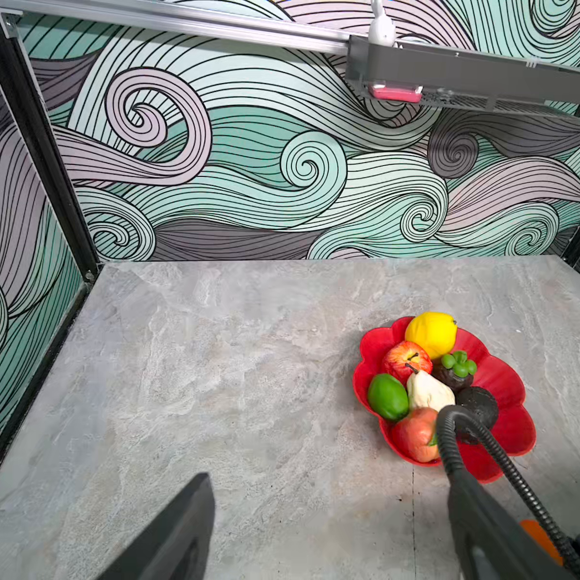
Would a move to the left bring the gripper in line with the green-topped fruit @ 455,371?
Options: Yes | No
No
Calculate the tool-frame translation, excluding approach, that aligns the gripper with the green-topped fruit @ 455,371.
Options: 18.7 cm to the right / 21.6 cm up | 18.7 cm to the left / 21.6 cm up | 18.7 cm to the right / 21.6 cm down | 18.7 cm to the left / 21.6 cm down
18.7 cm to the right / 21.6 cm down
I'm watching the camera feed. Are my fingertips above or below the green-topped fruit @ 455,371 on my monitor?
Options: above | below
below
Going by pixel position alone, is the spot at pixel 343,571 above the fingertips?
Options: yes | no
no
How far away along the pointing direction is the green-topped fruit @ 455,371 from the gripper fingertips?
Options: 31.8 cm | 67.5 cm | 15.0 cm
31.8 cm
